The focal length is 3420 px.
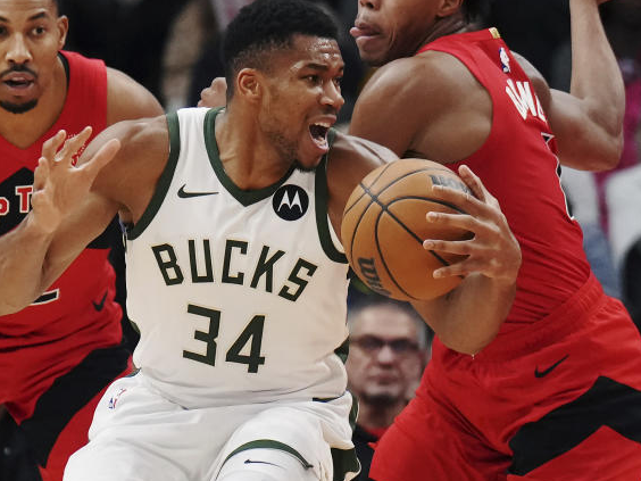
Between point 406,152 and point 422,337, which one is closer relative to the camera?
point 406,152

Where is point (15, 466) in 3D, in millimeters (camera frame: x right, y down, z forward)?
(-1190, 882, 13311)

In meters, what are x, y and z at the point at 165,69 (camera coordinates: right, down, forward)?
(-0.88, -0.96, 19.33)

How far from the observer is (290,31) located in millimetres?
8805

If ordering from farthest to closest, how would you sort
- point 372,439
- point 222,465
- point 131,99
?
point 372,439
point 131,99
point 222,465

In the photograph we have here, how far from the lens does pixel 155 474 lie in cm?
858

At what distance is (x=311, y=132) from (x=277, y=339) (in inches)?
21.4

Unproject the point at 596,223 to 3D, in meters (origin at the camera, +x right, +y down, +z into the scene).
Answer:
(1.39, -0.09, 17.23)

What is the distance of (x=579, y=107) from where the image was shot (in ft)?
33.8

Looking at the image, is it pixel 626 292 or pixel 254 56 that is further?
pixel 626 292

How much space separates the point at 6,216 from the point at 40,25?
0.60 meters

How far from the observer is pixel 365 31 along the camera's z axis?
9599 mm

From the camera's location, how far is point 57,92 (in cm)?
1011

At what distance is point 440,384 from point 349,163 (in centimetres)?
104

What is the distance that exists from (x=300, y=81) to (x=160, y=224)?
531 mm

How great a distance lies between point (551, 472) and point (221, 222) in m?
1.21

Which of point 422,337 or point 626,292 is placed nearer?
point 422,337

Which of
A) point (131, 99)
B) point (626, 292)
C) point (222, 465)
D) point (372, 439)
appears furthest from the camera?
point (626, 292)

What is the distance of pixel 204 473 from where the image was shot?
868 centimetres

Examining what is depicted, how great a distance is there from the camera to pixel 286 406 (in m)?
8.84

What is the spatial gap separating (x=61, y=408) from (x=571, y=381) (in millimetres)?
1758

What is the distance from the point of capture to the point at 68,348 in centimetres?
1041

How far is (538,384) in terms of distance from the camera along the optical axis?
9323 mm
